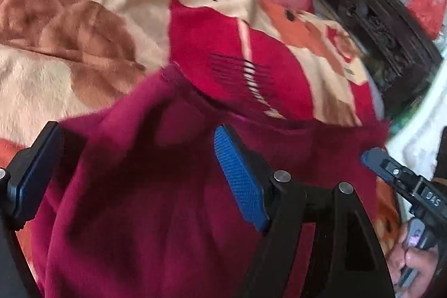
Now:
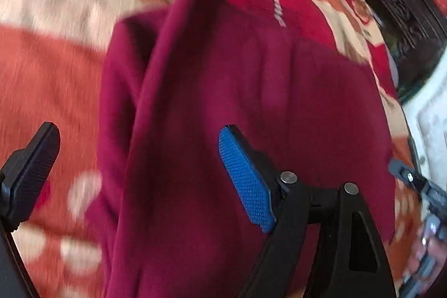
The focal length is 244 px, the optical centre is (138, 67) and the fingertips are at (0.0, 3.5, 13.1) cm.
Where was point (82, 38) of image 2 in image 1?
[15, 138]
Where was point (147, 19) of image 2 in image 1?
[77, 127]
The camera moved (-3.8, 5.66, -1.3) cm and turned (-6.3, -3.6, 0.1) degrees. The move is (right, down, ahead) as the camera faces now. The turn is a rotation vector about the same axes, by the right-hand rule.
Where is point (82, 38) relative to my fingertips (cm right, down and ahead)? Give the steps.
Same point in image 1: (15, 138)
Lens distortion: too large to triangulate
Depth ~ 18.5 cm
Right of the camera = (x - centre x) * depth / focal length = (82 - 138) * 18.5 / 244 = -4.2 cm
Down from the camera = (y - centre y) * depth / focal length = (38 - 67) * 18.5 / 244 = -2.2 cm
Offset = (right, down, depth) - fingertips = (-4.2, -2.2, 18.5) - (0.0, 3.5, 13.1) = (-4.2, -5.7, 5.4) cm
If I closed now, would that point be between the fingertips? no
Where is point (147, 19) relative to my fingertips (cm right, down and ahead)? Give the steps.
Same point in image 1: (77, 127)
Lens distortion: small
With the camera's turn undone = (77, 127) rotated by (6.3, 3.6, -0.1) degrees = (94, 99)
Shift in y = 99 - 19 = 80 px
Pixels from centre = 99 - 67 = 32 px
Depth = (focal length * move down - pixels from centre * move ahead) / shift = (244 * 5.66 - 32 * (-1.3)) / 80 = (1381.04 - (-41.6)) / 80 = 1422.64 / 80 = 17.8 cm
Right of the camera = (x - centre x) * depth / focal length = (147 - 138) * 17.8 / 244 = 0.7 cm
Down from the camera = (y - centre y) * depth / focal length = (19 - 67) * 17.8 / 244 = -3.5 cm
Offset = (right, down, depth) - fingertips = (0.7, -3.5, 17.8) - (0.0, 3.5, 13.1) = (0.7, -7.0, 4.7) cm
If I closed now, would that point be between the fingertips? no
